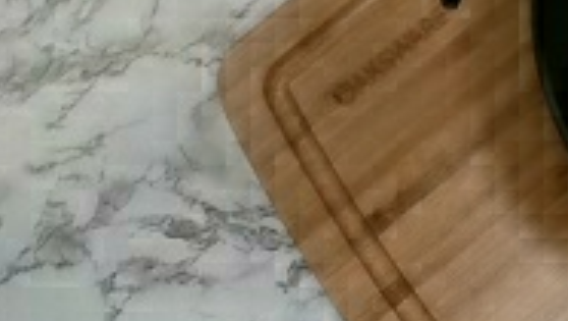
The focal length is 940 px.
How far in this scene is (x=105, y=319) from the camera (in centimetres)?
34.5

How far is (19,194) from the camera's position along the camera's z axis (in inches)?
14.23

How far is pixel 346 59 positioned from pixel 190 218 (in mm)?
81

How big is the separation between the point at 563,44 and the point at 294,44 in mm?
99

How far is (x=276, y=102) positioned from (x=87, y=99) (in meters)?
0.08

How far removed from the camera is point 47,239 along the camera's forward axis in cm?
35.6

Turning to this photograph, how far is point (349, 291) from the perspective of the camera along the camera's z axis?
31.0 centimetres

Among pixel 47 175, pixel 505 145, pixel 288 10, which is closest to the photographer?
pixel 505 145

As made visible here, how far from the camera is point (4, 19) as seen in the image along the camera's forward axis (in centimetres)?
37.8

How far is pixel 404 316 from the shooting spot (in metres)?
0.31

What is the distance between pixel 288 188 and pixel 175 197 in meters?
0.05

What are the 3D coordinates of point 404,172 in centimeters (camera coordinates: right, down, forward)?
(4.0, 0.4, 31.5)

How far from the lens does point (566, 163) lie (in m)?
0.30

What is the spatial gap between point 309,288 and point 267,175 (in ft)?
0.14

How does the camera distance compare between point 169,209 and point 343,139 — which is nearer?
point 343,139

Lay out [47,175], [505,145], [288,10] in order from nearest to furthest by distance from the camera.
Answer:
[505,145] < [288,10] < [47,175]

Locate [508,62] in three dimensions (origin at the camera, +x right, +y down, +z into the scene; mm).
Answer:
(76, -33, 315)

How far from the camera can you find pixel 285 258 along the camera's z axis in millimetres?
336

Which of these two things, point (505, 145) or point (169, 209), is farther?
point (169, 209)

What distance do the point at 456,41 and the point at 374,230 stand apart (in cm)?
7.1

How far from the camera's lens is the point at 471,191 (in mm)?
309

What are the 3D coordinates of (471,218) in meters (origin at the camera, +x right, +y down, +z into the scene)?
(0.062, 0.019, 0.308)

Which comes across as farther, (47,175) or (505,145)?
(47,175)
